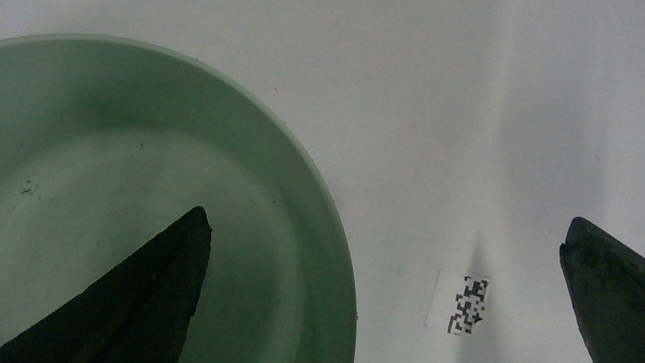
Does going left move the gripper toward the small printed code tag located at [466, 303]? Nope
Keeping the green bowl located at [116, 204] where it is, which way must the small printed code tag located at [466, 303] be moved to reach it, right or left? Left
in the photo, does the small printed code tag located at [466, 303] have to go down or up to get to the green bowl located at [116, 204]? Up
